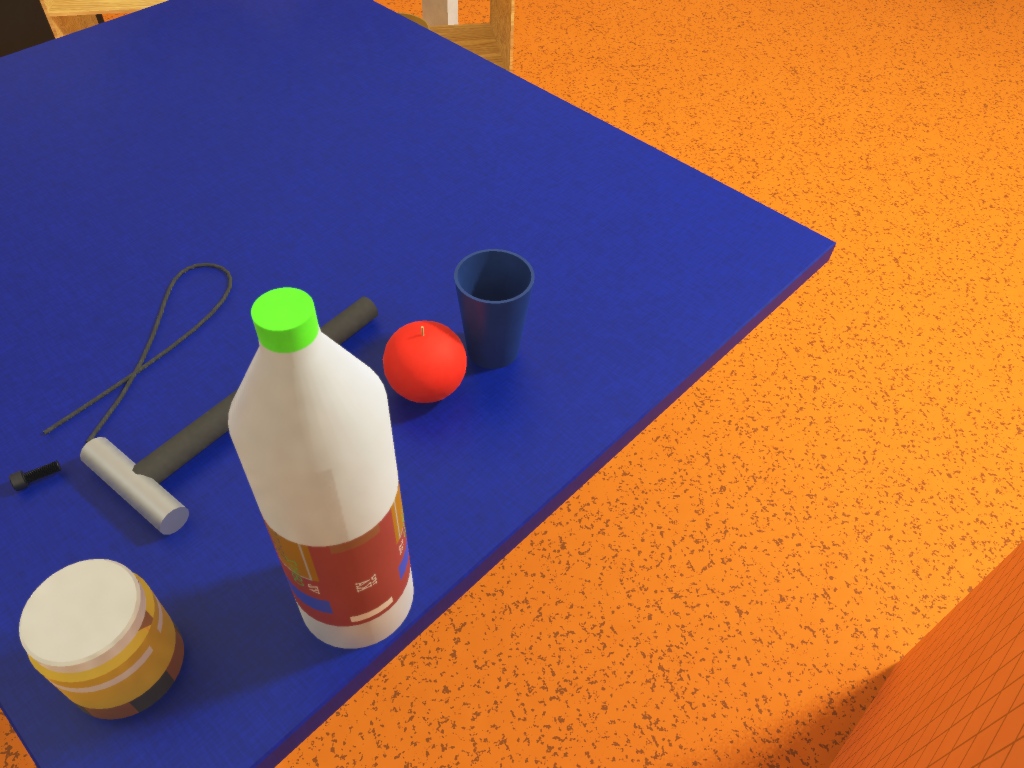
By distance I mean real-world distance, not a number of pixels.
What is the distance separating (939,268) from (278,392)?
1884 mm

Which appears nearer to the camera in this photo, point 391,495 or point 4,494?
point 391,495

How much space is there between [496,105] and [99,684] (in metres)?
0.849

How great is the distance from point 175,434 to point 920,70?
2.580m

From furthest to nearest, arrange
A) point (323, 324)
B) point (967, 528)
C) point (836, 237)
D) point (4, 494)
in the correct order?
point (836, 237) → point (967, 528) → point (323, 324) → point (4, 494)

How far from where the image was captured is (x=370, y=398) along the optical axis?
441 millimetres

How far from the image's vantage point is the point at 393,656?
623 mm

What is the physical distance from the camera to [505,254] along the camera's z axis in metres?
0.749

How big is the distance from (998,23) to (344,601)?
10.226 feet

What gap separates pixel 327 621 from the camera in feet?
1.861

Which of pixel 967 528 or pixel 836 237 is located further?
pixel 836 237

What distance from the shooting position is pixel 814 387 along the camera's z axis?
64.64 inches

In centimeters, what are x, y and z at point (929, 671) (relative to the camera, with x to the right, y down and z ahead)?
(49.3, 33.9, 95.0)

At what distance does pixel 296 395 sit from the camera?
1.338ft

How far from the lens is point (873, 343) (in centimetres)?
172.8

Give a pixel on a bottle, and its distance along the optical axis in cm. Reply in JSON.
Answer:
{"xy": [324, 474], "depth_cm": 42.9}

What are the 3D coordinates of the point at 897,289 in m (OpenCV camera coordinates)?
(0.882, -0.216, 1.842)

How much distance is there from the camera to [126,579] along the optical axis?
20.80 inches
